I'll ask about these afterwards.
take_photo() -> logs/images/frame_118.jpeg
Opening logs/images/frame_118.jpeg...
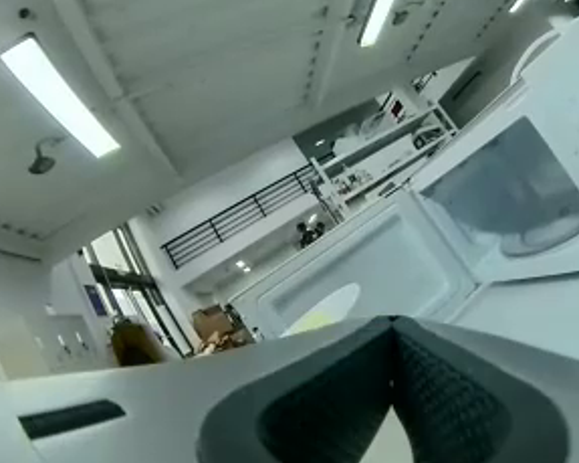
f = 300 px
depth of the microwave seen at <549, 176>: 29 centimeters
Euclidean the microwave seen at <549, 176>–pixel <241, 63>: 281 centimeters
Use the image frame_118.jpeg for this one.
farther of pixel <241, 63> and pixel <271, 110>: Pixel <271, 110>
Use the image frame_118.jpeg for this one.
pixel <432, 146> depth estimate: 328 centimeters
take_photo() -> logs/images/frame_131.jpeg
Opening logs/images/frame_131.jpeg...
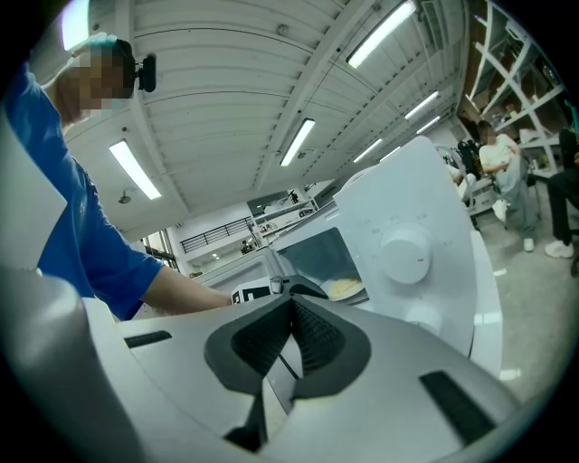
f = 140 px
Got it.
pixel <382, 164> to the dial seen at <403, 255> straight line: 6 centimeters
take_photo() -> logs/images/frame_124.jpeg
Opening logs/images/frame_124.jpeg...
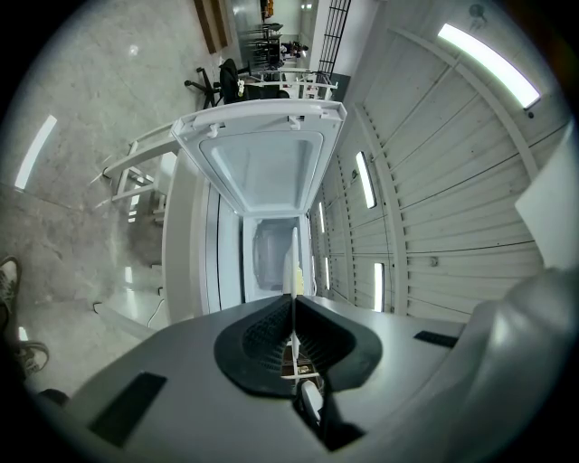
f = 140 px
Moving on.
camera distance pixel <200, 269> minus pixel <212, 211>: -6 centimeters
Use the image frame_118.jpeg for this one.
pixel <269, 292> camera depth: 48 centimeters
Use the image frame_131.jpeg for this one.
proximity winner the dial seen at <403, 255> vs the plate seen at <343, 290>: The dial
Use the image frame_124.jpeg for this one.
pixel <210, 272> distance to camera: 30 centimeters
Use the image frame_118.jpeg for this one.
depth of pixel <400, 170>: 329 centimeters
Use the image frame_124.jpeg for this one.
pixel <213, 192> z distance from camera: 32 centimeters
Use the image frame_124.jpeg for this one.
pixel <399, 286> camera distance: 169 centimeters
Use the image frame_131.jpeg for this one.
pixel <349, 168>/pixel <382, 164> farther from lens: Pixel <349, 168>
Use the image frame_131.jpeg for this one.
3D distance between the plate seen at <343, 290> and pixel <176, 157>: 253 centimeters
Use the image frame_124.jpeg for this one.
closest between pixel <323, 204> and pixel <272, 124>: Pixel <272, 124>
